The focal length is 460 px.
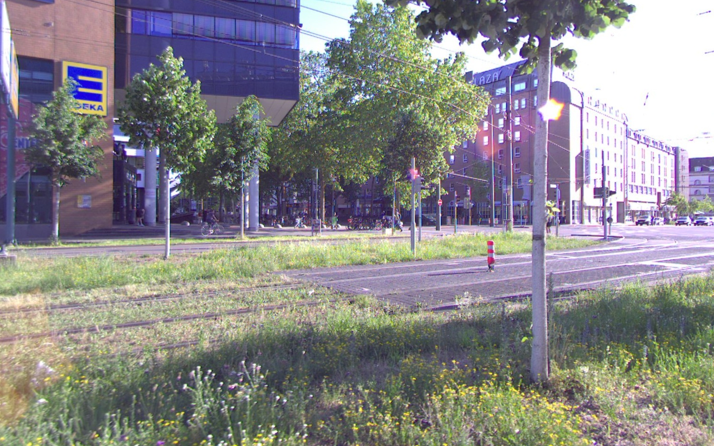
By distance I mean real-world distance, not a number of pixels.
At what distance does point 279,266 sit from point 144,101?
20.2 feet

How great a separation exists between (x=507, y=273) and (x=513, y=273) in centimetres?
19

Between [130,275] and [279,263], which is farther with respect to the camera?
[279,263]

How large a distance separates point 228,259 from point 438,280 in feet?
19.3

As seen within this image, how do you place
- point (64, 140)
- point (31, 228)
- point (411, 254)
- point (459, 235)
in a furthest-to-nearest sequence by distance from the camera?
point (31, 228), point (459, 235), point (64, 140), point (411, 254)

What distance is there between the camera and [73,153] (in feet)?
71.4

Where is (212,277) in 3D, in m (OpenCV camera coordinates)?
(-3.49, 1.24, 11.03)

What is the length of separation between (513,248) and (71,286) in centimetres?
1604

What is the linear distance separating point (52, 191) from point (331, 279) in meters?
24.5

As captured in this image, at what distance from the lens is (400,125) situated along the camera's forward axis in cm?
2069

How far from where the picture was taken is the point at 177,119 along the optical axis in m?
14.3

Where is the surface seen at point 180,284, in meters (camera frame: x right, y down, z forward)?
(-3.86, 1.28, 10.00)

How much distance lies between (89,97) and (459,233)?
77.8ft

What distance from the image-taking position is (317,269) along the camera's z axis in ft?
40.8

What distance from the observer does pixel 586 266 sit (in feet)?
45.0

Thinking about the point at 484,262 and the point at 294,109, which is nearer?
the point at 484,262

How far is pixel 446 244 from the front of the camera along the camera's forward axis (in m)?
20.2

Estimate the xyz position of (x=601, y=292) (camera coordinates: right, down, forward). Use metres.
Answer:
(4.03, 1.09, 7.88)

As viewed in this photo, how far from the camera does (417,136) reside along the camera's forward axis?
20446 millimetres

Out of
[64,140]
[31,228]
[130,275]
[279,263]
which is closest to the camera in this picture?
[130,275]

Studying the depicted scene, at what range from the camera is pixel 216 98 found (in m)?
36.0

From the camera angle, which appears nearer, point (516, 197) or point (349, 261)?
point (349, 261)

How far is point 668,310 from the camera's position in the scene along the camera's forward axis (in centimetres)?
657
